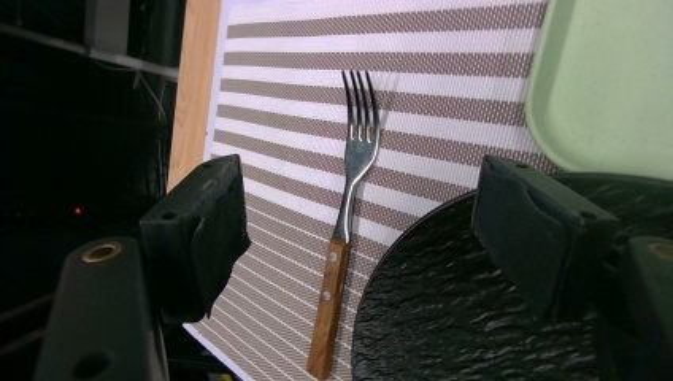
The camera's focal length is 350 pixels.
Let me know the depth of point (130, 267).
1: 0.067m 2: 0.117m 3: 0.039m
1
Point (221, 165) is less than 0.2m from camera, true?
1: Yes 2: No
1
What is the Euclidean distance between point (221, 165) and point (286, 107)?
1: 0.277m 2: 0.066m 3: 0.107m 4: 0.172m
4
